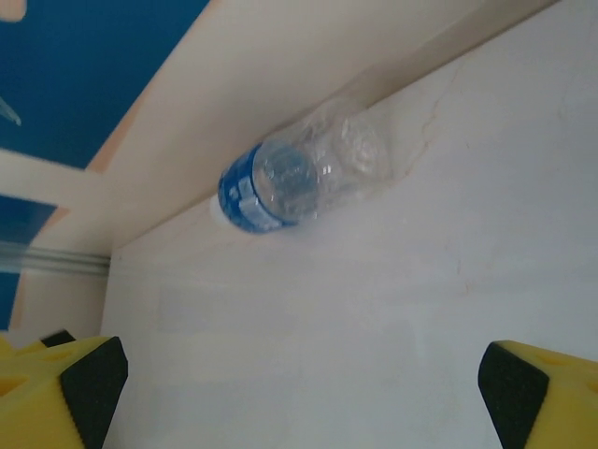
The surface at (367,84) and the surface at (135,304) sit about 462 millimetres from each other.
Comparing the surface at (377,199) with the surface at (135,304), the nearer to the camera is the surface at (377,199).
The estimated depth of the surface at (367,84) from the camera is 249 millimetres.
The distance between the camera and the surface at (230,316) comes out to 344 millimetres.
